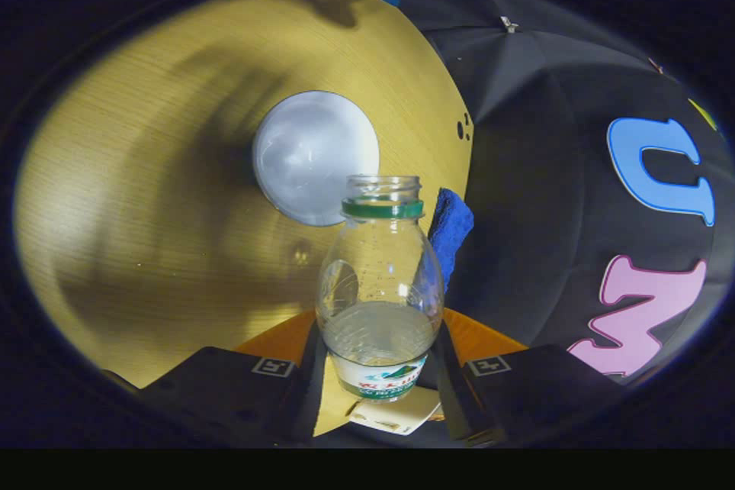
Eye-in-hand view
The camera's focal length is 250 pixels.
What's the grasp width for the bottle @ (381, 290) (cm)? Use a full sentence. The width of the bottle @ (381, 290) is 5.5 centimeters.
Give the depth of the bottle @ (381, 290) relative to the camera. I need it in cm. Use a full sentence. Seen from the camera, the bottle @ (381, 290) lies at a depth of 9.8 centimeters.
